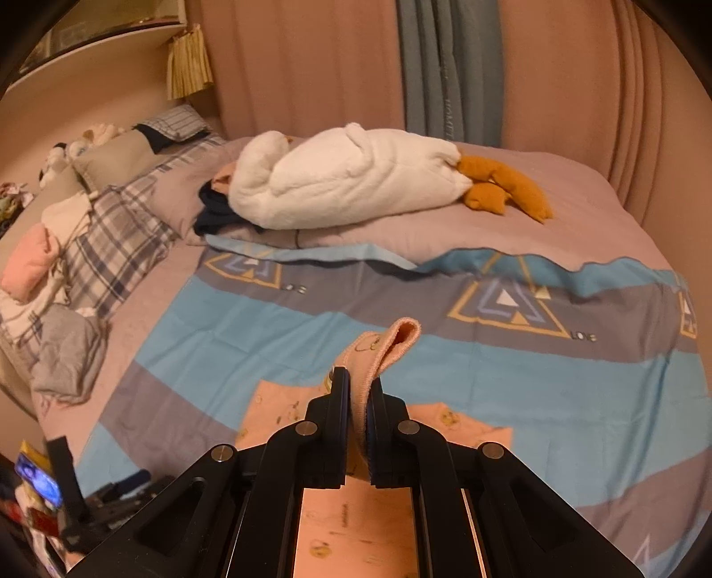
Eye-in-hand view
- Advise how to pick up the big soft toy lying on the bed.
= Grip it gently around the middle of its plump body and lift slowly so that it doesn't slip or drag the bedding.
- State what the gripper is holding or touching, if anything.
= A fold of peach-coloured patterned fabric.
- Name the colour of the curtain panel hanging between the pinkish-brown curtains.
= The middle curtain panel is grey-blue.
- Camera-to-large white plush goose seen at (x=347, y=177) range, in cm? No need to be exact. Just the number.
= 49
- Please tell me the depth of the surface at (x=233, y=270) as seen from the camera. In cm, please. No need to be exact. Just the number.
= 63
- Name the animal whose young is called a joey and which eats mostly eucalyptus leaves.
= The koala.
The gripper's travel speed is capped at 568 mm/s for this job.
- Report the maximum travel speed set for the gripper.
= The gripper's travel speed is capped at 568 mm/s.
